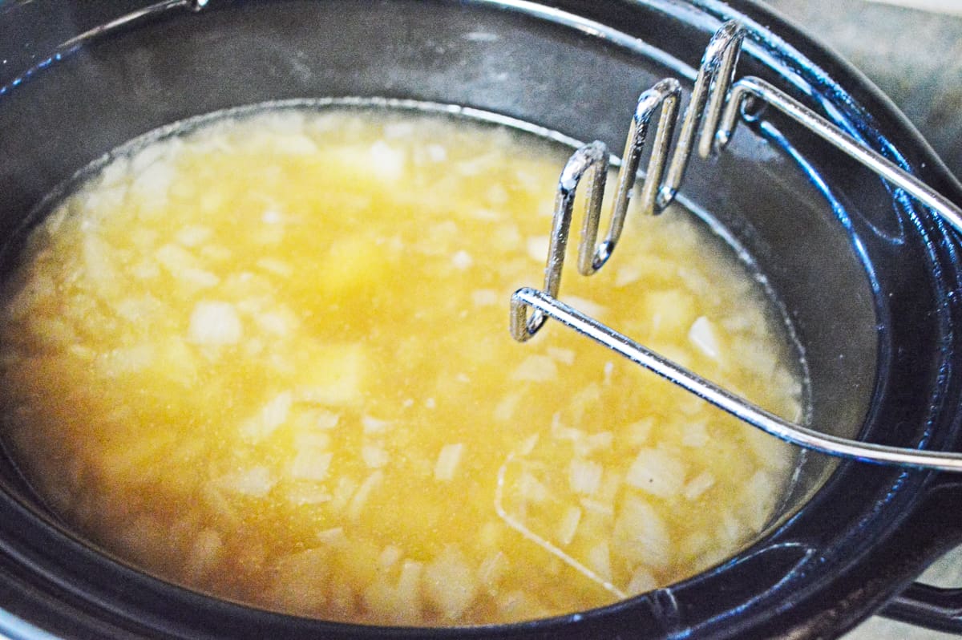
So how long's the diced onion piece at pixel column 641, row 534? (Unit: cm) roughly 1.9 centimeters
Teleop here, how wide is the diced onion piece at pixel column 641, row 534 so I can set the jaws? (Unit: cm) roughly 1.3 centimeters
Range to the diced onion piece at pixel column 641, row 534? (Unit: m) roughly 0.309 meters
